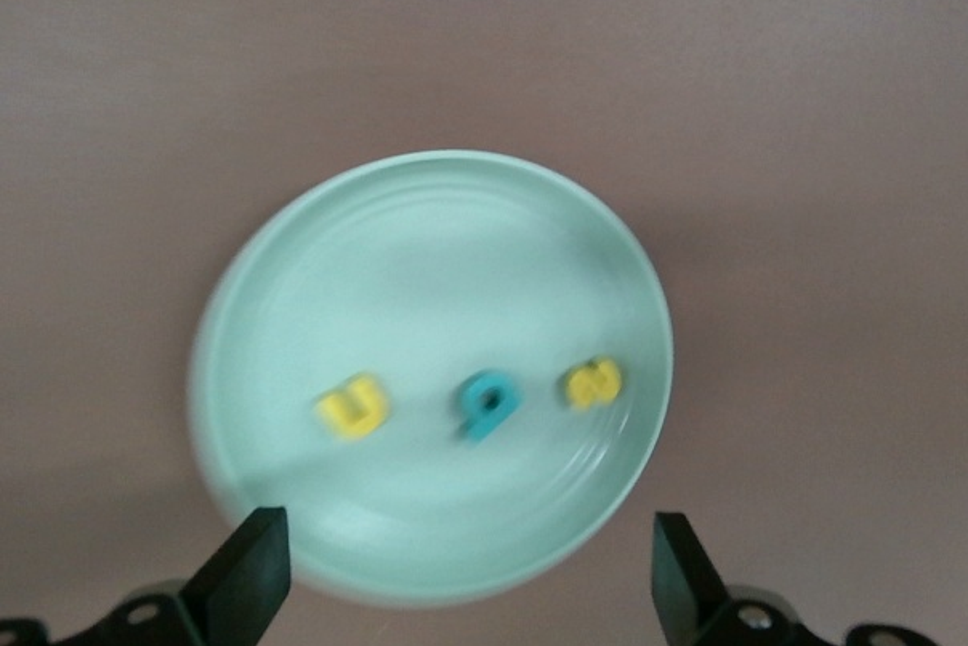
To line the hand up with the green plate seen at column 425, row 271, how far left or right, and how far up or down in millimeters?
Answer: Left 27 mm / up 59 mm
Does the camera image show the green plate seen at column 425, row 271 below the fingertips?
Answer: No
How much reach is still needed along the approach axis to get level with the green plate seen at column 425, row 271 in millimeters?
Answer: 111 mm
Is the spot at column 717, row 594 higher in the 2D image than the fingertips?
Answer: No
